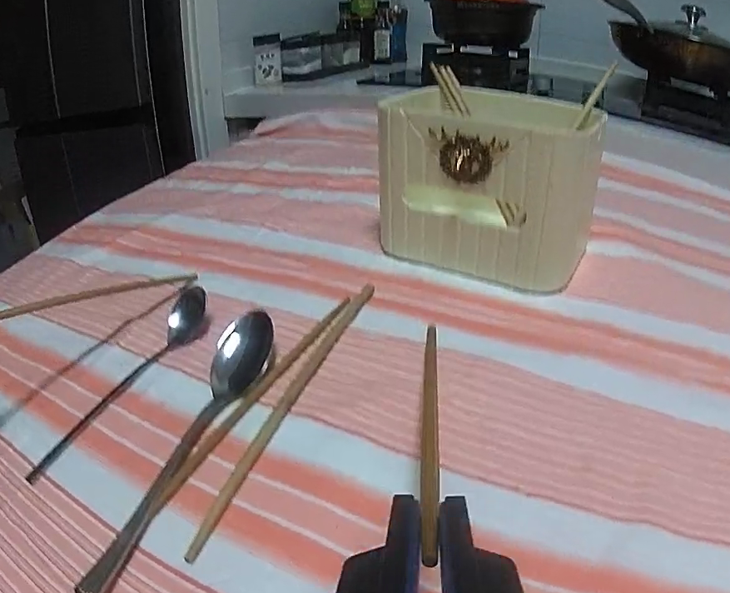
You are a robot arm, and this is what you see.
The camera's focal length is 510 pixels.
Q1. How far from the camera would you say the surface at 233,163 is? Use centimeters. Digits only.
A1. 68.5

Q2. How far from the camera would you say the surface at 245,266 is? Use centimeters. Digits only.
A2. 42.1

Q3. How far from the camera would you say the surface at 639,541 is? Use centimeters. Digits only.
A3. 18.6

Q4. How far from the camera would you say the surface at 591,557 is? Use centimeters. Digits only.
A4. 18.3

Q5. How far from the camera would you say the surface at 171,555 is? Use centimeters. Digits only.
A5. 19.8

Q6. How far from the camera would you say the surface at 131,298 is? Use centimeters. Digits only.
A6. 39.6

